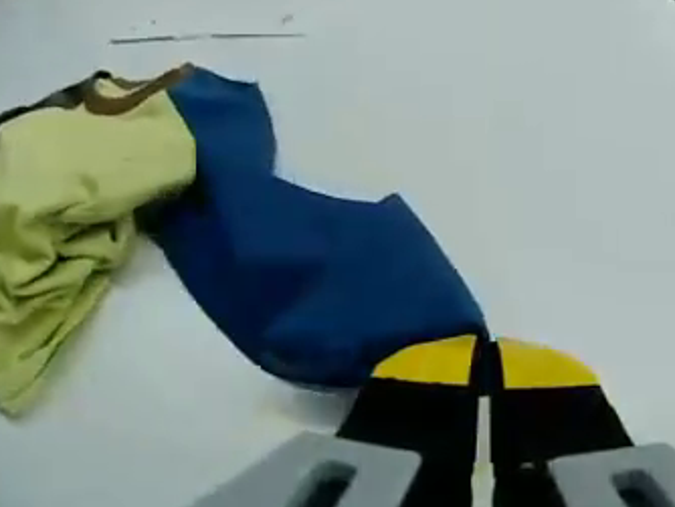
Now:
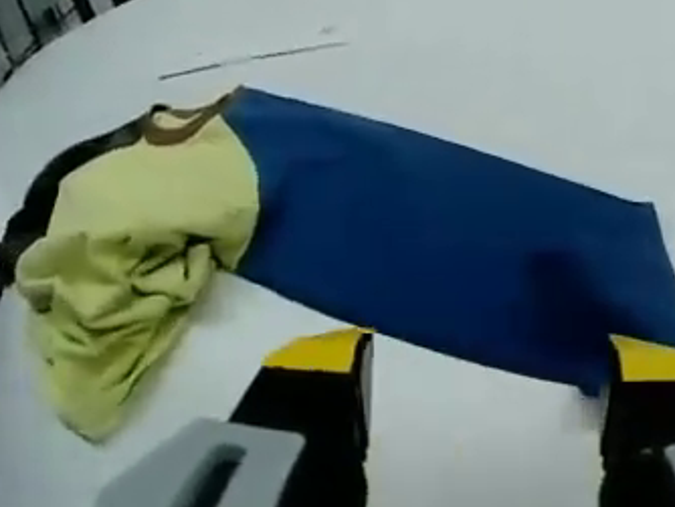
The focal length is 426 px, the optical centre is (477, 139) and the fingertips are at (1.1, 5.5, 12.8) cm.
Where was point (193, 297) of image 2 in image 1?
[116, 262]
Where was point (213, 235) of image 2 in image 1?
[140, 212]
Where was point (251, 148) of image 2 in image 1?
[192, 128]
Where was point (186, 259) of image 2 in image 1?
[113, 230]
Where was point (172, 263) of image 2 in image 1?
[98, 231]
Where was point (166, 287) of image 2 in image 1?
[91, 250]
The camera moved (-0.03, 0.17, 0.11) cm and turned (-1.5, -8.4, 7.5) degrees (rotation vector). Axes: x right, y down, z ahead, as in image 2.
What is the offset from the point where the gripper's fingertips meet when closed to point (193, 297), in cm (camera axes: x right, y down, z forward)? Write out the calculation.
Same point in image 1: (116, 262)
Lens distortion: too large to triangulate
Estimated depth ~ 18.9 cm
Right of the camera ~ -16.0 cm
Down from the camera ~ 8.9 cm
Offset = (right, down, depth) - fingertips = (-16.0, 8.9, 18.9) - (1.1, 5.5, 12.8) = (-17.1, 3.4, 6.1) cm
Between the fingers? no
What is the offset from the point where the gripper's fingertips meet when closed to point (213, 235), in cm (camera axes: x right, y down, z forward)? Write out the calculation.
Same point in image 1: (140, 212)
Lens distortion: too large to triangulate
Estimated depth ~ 20.7 cm
Right of the camera ~ -15.2 cm
Down from the camera ~ 5.5 cm
Offset = (right, down, depth) - fingertips = (-15.2, 5.5, 20.7) - (1.1, 5.5, 12.8) = (-16.3, 0.0, 7.9) cm
Between the fingers? no
